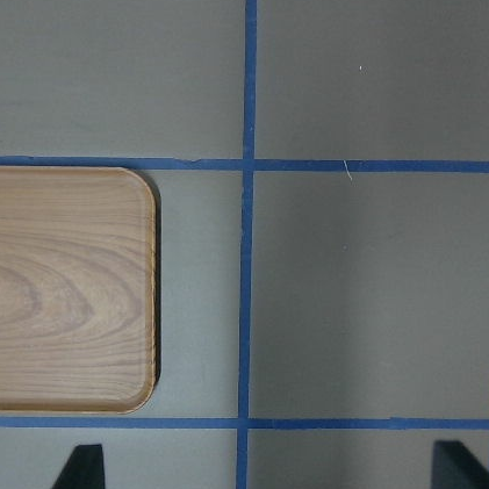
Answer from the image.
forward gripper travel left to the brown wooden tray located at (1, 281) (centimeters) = 32.9
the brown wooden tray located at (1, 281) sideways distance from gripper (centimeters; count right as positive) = -21.5
